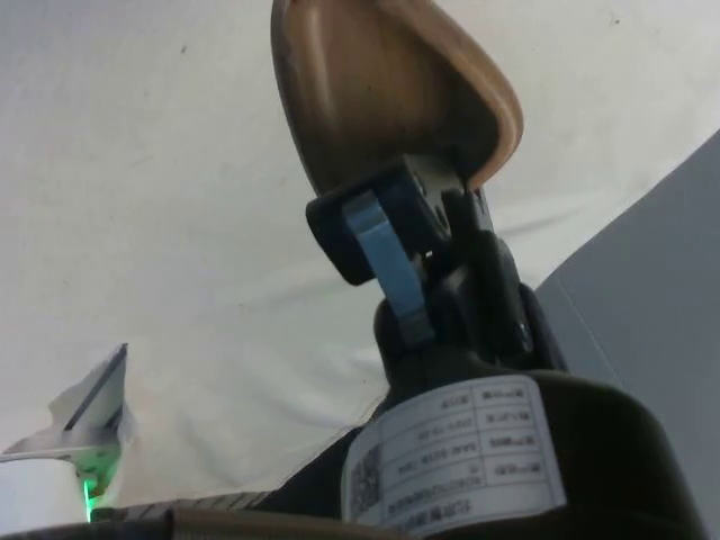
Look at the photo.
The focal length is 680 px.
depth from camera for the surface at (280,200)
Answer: 50.2 cm
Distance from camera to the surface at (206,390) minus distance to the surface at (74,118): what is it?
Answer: 34.1 cm
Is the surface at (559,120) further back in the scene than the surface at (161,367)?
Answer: no
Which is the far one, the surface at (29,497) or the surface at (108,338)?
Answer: the surface at (29,497)
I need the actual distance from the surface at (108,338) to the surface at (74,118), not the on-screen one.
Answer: 24.1 cm
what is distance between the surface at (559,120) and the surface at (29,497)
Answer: 59.5 cm
